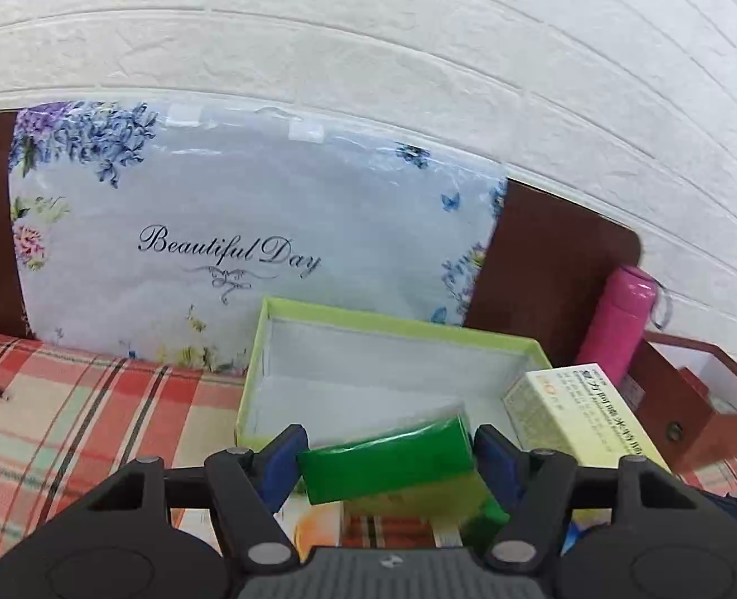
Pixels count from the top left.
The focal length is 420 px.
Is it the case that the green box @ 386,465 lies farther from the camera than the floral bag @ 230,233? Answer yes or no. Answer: no
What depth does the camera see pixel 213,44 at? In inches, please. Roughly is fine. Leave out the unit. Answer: 12
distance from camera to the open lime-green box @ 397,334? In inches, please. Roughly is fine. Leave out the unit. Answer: 16
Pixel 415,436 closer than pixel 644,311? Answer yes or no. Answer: yes
